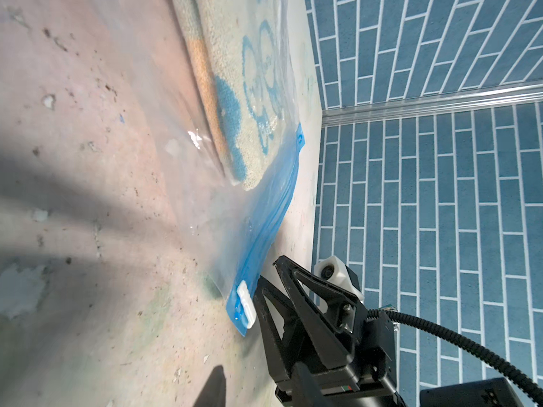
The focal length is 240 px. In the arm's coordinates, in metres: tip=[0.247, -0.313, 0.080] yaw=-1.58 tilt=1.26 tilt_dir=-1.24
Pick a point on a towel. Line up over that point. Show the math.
Towel: pixel (230, 32)
Where the gripper would land: (134, 337)
Error right in the picture ≈ 0.092 m
Error up in the picture ≈ 0.172 m
Picture right, in the arm's axes = (cos(yaw), sin(yaw)) = (cos(-1.58), sin(-1.58)) = (-0.009, -1.000)
Picture up, in the arm's axes = (-sin(yaw), cos(yaw)) = (1.000, -0.009)
Move = error right × picture right + error up × picture up = 0.092 × (-0.009, -1.000) + 0.172 × (1.000, -0.009) = (0.171, -0.094) m
Goal = tip + move = (0.247, -0.313) + (0.171, -0.094) = (0.418, -0.407) m
Distance to move = √(0.171² + (-0.094)²) = 0.195 m
Lined up before moving (within 0.02 m)? 0.195 ≥ 0.02, so no
